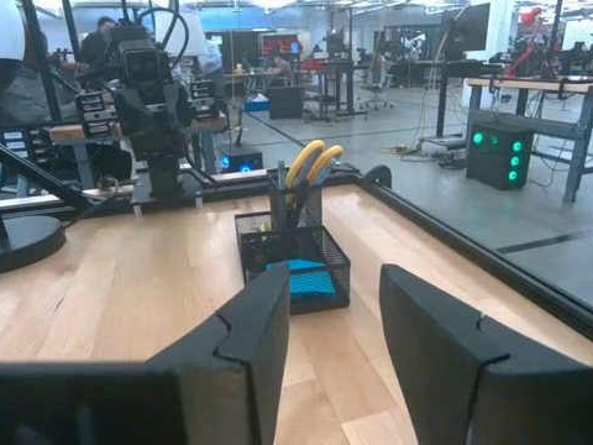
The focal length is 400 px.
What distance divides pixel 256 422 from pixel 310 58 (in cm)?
528.6

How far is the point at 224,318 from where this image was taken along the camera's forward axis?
0.072m

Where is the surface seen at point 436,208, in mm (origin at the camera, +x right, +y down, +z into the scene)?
(1037, -105, 2939)

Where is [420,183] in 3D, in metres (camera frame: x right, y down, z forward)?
(1.092, -0.342, 3.499)

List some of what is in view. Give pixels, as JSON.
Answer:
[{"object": "organizer", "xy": [293, 258]}]

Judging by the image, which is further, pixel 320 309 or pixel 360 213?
pixel 360 213

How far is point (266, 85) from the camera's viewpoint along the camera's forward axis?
5.108 meters

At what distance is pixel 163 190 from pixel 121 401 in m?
0.735

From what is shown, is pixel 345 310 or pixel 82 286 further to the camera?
pixel 82 286

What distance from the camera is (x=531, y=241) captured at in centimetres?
239.0

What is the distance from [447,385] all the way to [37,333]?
45.1 centimetres

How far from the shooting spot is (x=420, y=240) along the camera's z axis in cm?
56.3

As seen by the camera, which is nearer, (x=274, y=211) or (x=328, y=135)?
(x=274, y=211)

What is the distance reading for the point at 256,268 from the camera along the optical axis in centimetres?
47.4

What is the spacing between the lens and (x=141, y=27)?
578 mm

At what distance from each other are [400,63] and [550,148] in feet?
6.727

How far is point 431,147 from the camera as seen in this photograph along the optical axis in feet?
13.858

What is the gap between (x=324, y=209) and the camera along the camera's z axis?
2.265ft
